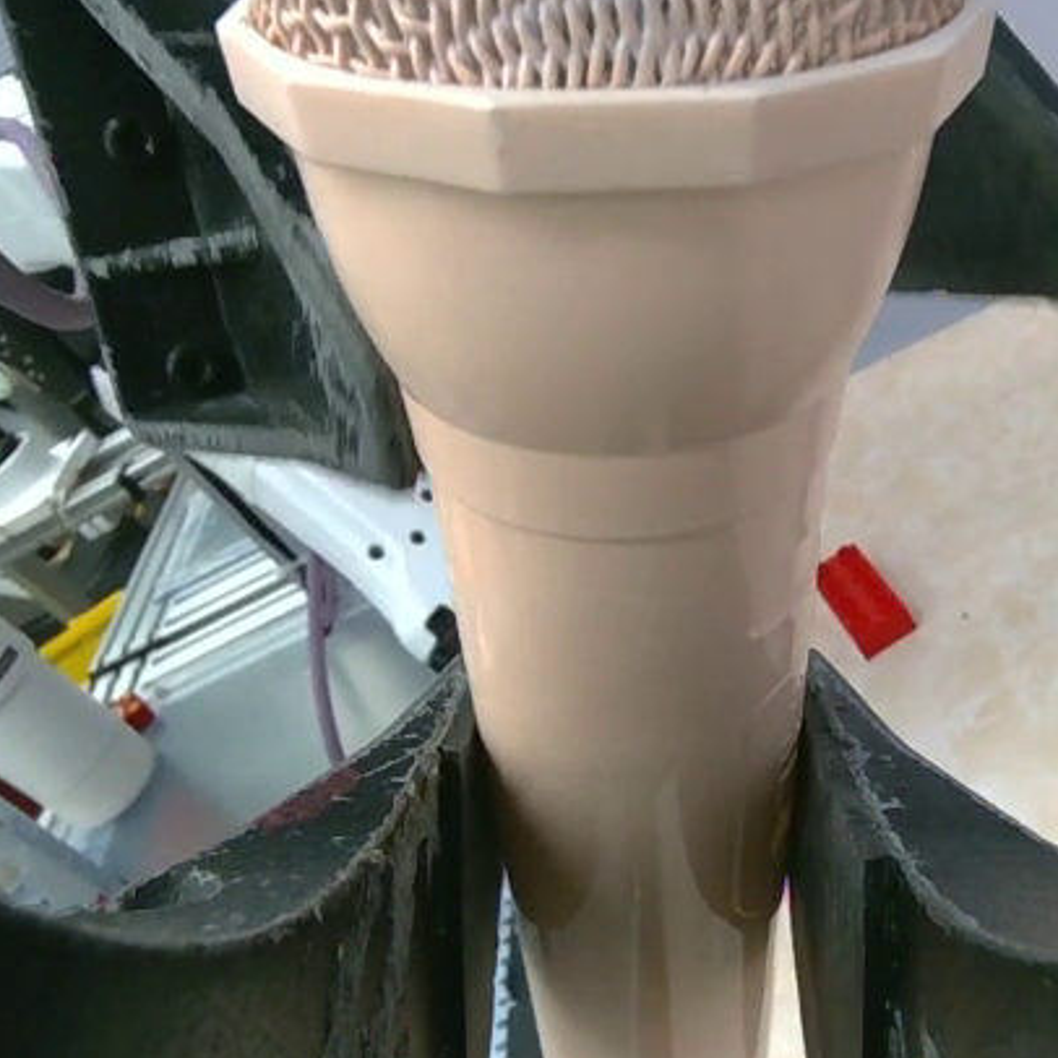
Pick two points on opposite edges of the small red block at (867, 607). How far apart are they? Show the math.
Actual size ≈ 5.7 cm
Edges: (831, 557), (893, 642)
Apparent size = sqrt((893 - 831)^2 + (642 - 557)^2) = 105 px
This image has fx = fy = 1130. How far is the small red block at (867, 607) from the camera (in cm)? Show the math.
Distance from the camera = focal length * actual size / apparent size = 1130 * 5.7 / 105 = 61.3 cm
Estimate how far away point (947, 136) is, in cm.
14.9
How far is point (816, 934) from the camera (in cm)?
11.4
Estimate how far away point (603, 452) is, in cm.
8.1
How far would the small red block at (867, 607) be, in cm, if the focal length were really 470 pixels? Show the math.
Distance from the camera = focal length * actual size / apparent size = 470 * 5.7 / 105 = 25.5 cm
